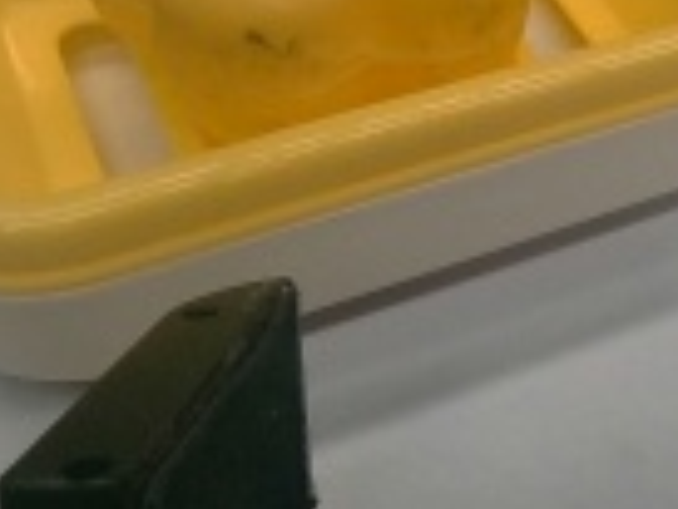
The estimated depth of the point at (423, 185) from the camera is 5 inches.
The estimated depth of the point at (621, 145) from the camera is 6 inches.
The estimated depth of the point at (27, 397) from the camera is 6 inches.
